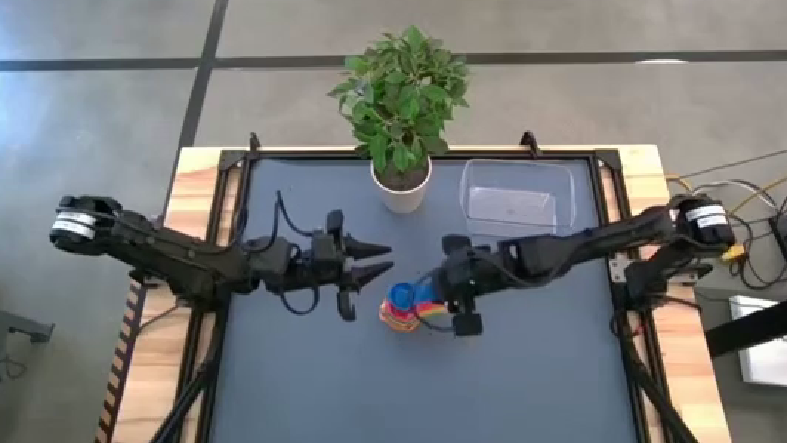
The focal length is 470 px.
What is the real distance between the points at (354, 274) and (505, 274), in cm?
24.0
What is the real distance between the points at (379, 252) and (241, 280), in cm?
22.9
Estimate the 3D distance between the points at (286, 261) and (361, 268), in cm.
12.5
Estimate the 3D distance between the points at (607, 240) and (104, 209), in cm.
76.5
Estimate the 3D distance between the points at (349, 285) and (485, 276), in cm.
21.8
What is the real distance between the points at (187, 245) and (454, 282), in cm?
43.2
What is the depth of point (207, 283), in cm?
92.1
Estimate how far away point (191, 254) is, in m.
0.737
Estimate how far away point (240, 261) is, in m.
0.776
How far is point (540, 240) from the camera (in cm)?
73.4
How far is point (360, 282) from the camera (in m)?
0.797
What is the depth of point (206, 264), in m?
0.748
